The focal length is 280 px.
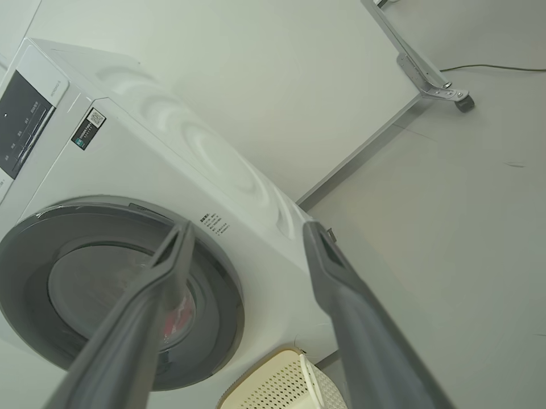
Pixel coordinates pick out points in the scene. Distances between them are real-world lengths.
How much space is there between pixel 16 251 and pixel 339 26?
922mm

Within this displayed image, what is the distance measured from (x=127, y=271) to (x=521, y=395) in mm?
569

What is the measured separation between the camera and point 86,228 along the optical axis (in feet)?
1.228

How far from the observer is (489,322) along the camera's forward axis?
44.1cm

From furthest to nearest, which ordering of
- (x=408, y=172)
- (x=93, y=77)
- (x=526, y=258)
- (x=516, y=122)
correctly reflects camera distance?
1. (x=408, y=172)
2. (x=516, y=122)
3. (x=526, y=258)
4. (x=93, y=77)

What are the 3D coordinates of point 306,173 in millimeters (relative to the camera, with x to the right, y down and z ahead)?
(108, -105, 979)

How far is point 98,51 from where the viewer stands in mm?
459

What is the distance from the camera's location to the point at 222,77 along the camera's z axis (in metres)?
0.813

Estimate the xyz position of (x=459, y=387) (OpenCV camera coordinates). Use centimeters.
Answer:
(25.9, 25.5, 41.4)

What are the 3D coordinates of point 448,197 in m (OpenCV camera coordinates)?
(0.370, -0.014, 0.645)

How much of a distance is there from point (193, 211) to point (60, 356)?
416 mm

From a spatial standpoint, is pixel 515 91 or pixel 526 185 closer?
pixel 526 185

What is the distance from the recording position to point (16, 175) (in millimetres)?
352

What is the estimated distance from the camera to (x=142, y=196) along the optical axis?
0.380 meters

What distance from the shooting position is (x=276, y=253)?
445mm

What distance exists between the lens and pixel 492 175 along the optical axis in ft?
1.965

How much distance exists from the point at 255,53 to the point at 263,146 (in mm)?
274

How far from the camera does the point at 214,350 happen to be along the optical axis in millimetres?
487

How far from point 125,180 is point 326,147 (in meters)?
0.710

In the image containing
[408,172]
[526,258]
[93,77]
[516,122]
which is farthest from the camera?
[408,172]

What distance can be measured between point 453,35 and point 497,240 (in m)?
0.927

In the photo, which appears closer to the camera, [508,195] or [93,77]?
[93,77]
